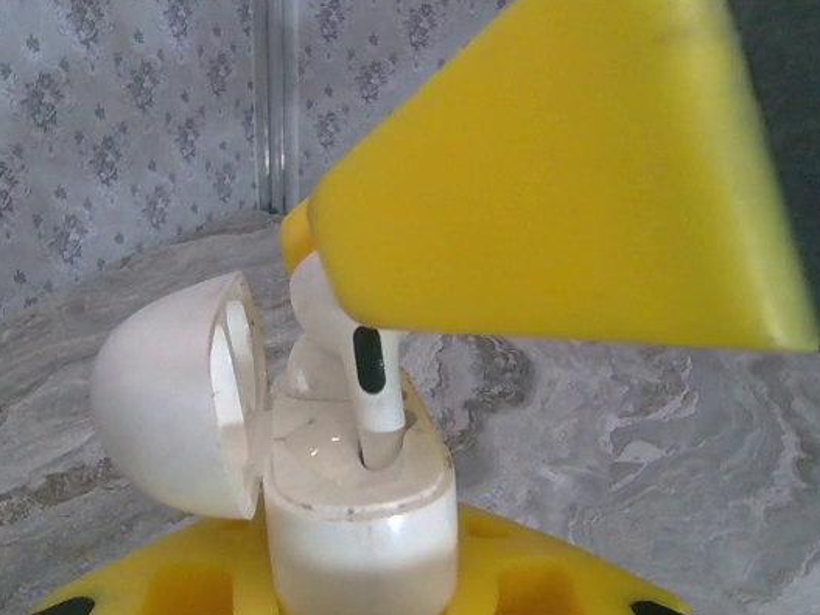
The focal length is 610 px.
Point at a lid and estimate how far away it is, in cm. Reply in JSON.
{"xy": [179, 377], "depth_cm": 5.8}
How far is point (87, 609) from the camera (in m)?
0.06
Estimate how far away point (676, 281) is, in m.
0.04
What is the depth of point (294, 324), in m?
0.53
